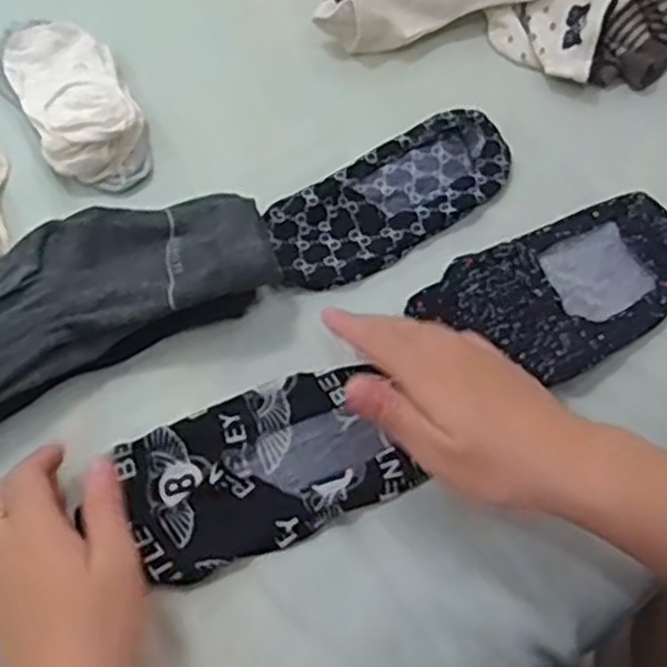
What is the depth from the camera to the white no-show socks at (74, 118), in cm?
56.5
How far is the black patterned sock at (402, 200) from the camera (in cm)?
52.7
